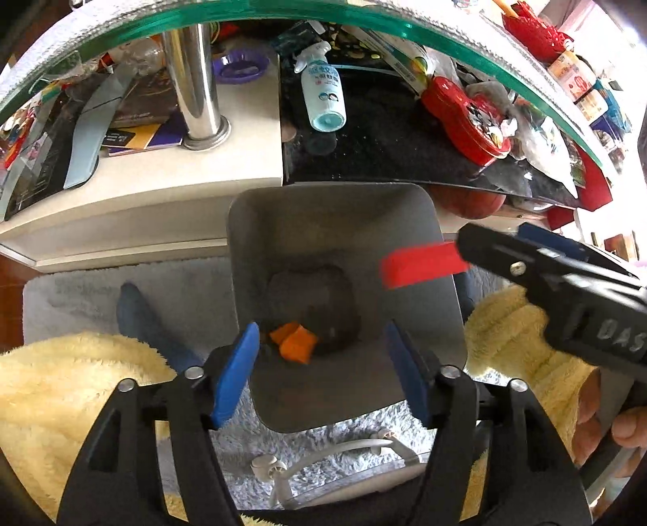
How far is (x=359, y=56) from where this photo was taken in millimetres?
255

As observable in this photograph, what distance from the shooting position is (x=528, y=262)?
2.72 inches

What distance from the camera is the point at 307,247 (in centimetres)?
19.6

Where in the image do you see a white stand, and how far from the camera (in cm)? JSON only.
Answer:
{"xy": [335, 449], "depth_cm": 29.9}

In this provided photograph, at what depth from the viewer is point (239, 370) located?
3.41 inches

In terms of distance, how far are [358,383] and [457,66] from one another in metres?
0.585

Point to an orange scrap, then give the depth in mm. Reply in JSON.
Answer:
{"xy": [291, 343], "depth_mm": 170}

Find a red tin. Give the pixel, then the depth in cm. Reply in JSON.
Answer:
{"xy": [464, 117], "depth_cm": 25.5}

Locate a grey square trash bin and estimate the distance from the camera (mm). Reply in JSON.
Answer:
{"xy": [437, 307], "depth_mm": 206}

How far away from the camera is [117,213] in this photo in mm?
195

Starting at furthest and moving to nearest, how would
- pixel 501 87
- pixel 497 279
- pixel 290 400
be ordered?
pixel 497 279 → pixel 501 87 → pixel 290 400

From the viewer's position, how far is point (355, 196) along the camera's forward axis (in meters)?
0.216

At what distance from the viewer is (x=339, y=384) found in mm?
171

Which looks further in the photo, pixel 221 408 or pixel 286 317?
pixel 286 317

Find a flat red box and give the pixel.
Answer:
(420,265)

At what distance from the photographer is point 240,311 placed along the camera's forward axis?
0.554ft

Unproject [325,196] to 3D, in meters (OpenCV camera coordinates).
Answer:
(0.001, -0.054, 0.209)

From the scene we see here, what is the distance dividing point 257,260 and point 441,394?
0.153 meters

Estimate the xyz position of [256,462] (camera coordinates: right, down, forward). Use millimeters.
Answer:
(-115, 339, 304)

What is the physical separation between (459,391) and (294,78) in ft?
1.130

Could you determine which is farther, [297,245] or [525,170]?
[525,170]

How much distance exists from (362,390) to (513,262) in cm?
14.6

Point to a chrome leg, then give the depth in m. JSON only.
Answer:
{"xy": [198, 81], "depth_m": 0.138}
